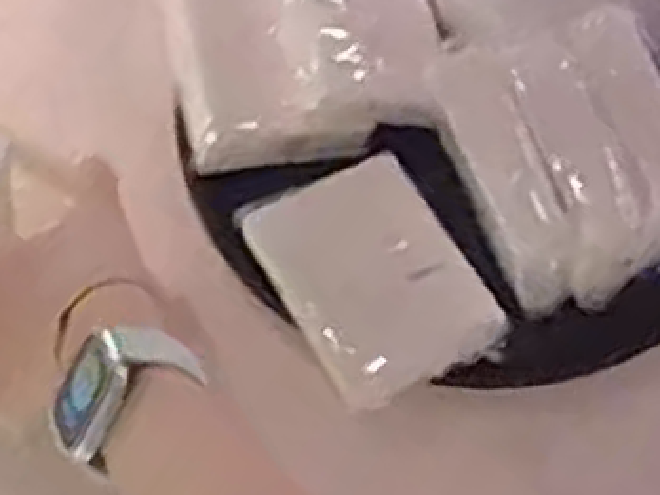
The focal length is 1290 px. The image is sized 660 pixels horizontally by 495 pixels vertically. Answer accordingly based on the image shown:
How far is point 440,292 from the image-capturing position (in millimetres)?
679

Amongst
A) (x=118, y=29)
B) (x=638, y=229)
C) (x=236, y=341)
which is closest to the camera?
(x=638, y=229)

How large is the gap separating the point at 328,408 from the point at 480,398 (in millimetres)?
82

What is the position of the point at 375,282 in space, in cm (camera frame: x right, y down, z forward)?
(2.4, 1.9, 68.2)

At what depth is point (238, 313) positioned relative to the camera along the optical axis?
0.716 m

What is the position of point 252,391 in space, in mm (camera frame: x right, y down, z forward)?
(-41, 76, 682)

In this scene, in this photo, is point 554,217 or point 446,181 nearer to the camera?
point 554,217

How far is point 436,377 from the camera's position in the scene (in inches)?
26.64

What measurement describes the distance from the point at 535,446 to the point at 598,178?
14.7 centimetres

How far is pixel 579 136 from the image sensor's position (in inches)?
25.65

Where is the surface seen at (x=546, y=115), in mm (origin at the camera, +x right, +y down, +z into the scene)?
(111, -68, 654)

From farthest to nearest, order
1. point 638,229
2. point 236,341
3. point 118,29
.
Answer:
point 118,29
point 236,341
point 638,229

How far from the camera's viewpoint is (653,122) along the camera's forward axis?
0.658 m

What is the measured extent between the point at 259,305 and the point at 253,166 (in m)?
0.078

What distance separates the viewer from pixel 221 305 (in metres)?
0.722

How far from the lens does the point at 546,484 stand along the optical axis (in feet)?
2.204

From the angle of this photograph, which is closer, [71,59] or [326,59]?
[326,59]

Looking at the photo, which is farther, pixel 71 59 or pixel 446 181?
pixel 71 59

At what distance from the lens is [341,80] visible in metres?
0.711

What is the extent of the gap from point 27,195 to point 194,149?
0.434ft

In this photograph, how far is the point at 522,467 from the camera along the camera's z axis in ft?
2.210

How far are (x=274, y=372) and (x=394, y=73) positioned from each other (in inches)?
7.03

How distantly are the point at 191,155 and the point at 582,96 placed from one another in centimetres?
22.2
